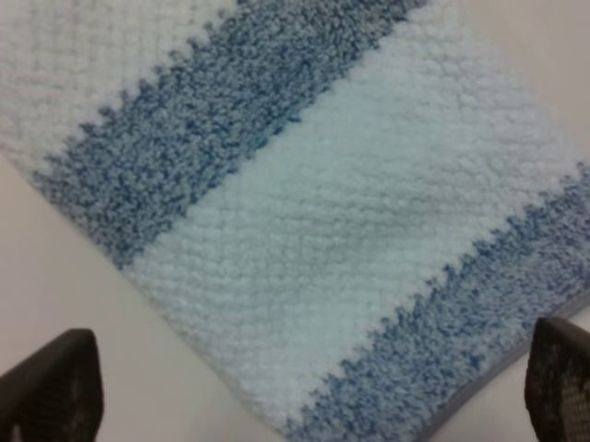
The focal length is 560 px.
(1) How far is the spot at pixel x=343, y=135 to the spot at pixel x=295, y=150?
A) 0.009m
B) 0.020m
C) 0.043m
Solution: B
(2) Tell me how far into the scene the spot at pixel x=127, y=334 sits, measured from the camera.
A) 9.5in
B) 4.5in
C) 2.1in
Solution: A
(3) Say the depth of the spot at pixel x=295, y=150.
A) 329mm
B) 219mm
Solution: B
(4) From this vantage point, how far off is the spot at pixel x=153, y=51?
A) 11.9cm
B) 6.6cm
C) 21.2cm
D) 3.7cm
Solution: C
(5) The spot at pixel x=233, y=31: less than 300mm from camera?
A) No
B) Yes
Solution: B
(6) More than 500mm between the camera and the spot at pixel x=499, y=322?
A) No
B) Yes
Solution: A
